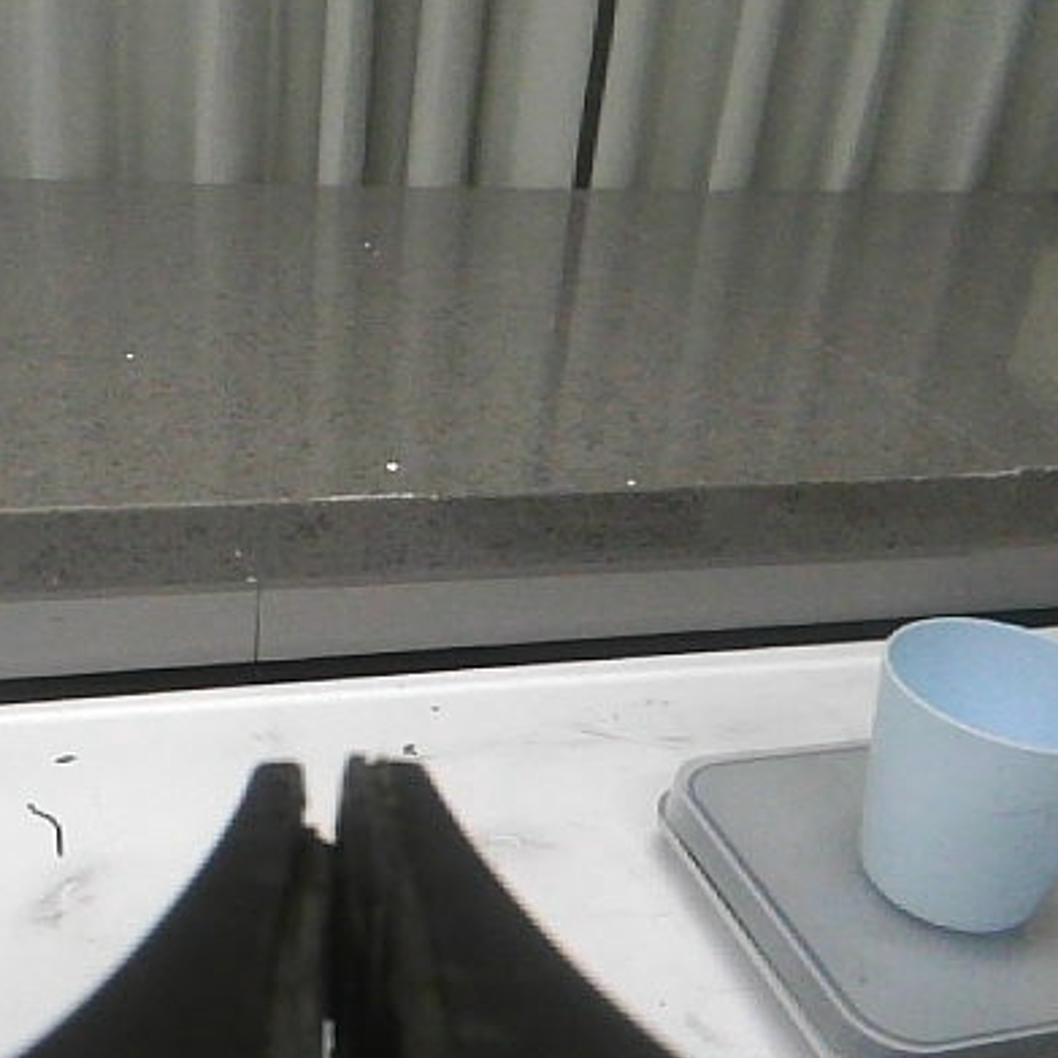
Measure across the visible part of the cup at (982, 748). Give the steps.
True span ≈ 10.2 cm
Edges: (903, 906), (1040, 633)
Span in pixels = √((1040 − 903)² + (906 − 633)²) = 305 px
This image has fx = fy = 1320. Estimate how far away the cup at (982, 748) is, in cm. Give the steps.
Depth = focal length × true span ÷ span in pixels = 1320 × 10.2 ÷ 305 = 44.1 cm
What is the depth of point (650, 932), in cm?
48.8
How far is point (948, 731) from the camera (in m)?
0.404
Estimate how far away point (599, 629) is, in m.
0.653
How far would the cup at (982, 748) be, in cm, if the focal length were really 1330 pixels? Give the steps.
Depth = focal length × true span ÷ span in pixels = 1330 × 10.2 ÷ 305 = 44.5 cm
